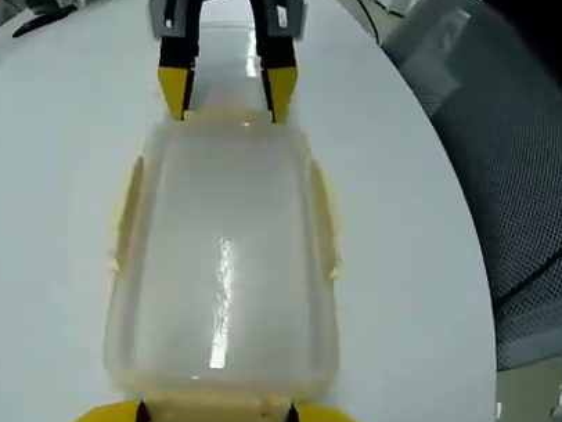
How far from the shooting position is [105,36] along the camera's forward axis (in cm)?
32.0

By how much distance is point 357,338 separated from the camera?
139 mm

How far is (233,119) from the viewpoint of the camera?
21.1 centimetres

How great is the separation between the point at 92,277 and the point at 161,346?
0.06 metres

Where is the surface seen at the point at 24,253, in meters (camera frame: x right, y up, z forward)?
(-0.159, -0.019, 0.131)

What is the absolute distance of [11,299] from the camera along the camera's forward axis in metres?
0.11

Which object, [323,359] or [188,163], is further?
[188,163]

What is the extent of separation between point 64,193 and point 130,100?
0.350 ft

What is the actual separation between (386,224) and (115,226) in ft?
0.55

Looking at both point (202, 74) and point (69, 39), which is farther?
point (69, 39)

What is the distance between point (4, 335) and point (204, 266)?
131 millimetres

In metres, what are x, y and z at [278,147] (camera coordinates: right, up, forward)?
(0.000, 0.044, 0.203)

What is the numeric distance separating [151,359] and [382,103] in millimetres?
291

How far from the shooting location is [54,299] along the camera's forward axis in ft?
0.40

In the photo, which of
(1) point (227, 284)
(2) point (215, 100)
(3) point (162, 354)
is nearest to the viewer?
(3) point (162, 354)

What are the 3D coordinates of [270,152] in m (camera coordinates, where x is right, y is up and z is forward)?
(-0.006, 0.040, 0.199)

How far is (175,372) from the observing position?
114 millimetres

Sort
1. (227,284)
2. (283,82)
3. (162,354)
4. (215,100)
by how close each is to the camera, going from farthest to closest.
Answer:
(215,100) > (283,82) > (227,284) > (162,354)

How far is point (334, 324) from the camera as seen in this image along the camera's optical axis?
14.1cm

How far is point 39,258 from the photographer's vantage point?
0.13 meters

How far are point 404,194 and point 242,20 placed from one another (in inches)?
13.37

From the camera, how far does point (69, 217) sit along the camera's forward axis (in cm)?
15.0
